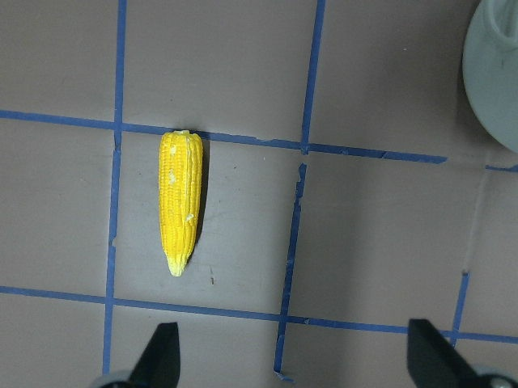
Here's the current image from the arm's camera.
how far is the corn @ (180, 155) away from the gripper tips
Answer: 32.1 centimetres.
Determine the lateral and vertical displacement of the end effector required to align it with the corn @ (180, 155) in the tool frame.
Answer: Left by 10.8 centimetres; up by 7.4 centimetres.
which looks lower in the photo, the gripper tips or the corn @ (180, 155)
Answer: The gripper tips.
